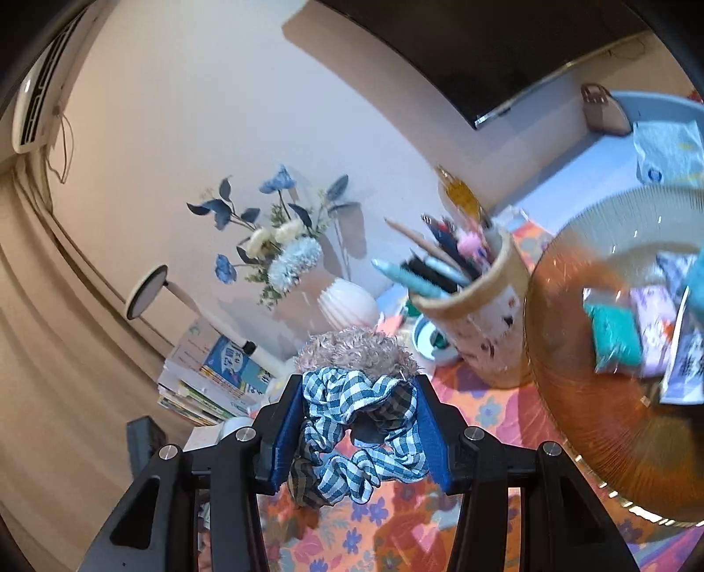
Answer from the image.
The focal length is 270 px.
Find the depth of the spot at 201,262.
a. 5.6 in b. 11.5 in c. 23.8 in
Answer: c.
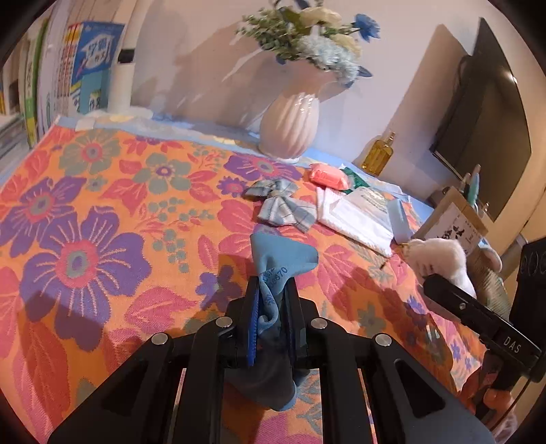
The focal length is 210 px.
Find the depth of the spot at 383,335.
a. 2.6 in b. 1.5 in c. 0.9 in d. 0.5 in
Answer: a.
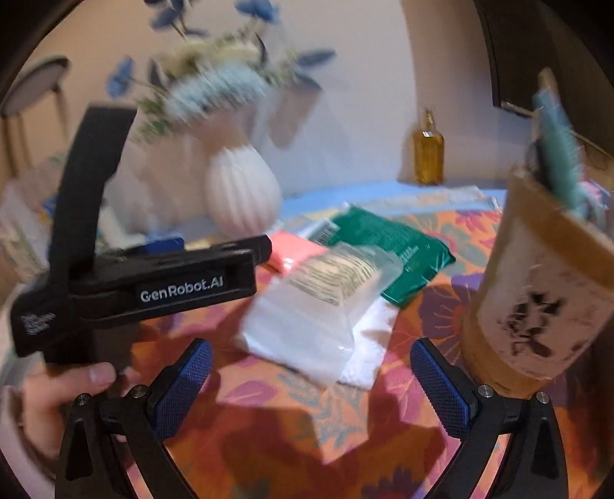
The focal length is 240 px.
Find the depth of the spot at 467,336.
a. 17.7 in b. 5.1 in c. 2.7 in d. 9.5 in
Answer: b.
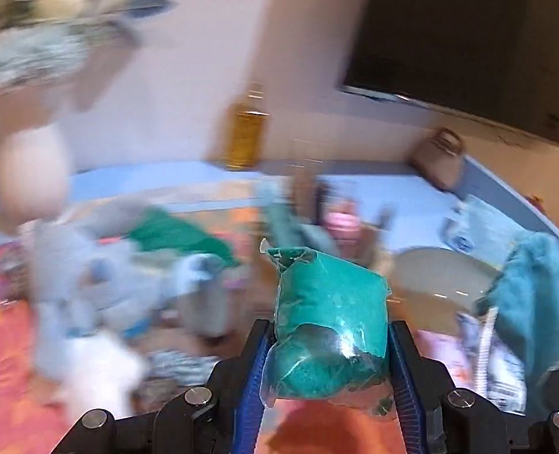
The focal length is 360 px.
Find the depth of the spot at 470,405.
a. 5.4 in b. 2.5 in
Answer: b.
